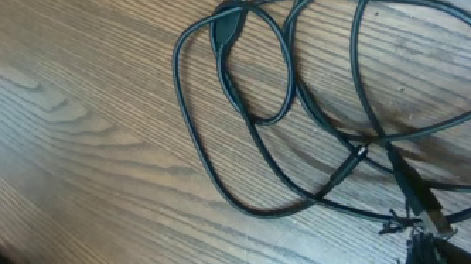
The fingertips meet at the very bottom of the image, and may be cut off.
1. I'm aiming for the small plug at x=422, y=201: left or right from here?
Right.
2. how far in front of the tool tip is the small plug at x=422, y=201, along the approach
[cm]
Approx. 11.4 cm.
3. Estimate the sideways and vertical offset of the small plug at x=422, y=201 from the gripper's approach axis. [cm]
Right by 11.9 cm, then down by 7.7 cm.
